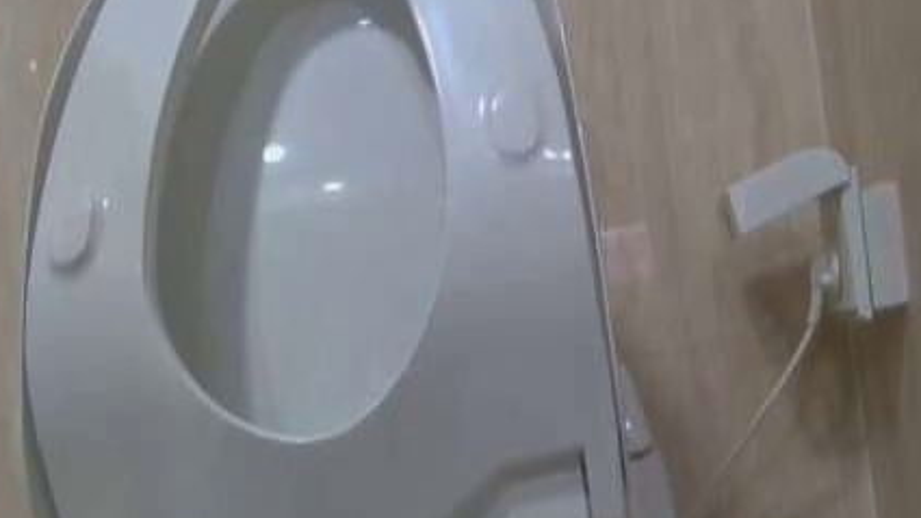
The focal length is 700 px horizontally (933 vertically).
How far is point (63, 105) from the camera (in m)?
0.494
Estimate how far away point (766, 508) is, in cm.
74.1
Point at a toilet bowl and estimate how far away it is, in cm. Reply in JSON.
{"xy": [319, 347], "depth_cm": 51.3}
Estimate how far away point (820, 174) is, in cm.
65.1
